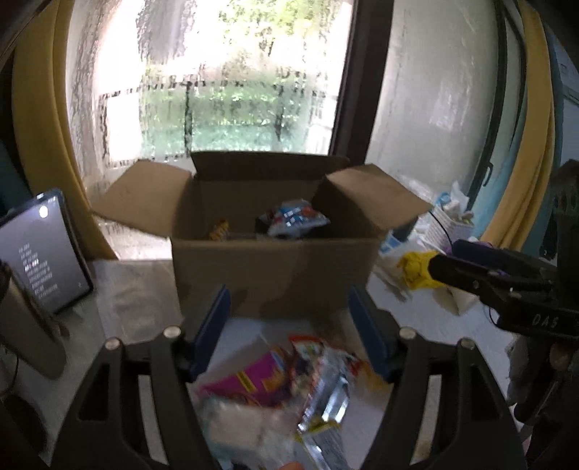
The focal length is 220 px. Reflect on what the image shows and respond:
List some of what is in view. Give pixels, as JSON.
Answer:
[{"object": "window", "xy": [231, 90]}]

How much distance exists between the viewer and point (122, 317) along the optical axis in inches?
9.33

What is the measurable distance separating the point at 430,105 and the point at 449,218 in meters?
0.33

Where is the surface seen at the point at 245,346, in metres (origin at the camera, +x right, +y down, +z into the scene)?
(-0.054, 0.146, 0.258)

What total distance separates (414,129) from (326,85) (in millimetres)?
280

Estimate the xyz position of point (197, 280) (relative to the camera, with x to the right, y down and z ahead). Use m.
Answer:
(-0.100, 0.051, 0.227)

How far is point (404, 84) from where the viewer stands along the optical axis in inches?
15.60

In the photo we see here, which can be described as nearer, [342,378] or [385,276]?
[342,378]

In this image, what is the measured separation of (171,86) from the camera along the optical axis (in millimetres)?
295

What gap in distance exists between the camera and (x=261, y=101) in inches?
14.64

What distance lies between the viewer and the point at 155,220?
8.84 inches

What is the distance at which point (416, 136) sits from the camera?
0.50 metres

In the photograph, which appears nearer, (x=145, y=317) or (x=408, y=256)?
(x=145, y=317)

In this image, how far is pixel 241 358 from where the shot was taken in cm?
24.3

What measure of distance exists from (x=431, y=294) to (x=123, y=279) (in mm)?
572

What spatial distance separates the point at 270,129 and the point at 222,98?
0.12 metres

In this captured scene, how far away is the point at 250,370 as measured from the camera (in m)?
0.20

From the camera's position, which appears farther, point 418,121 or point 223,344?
point 418,121
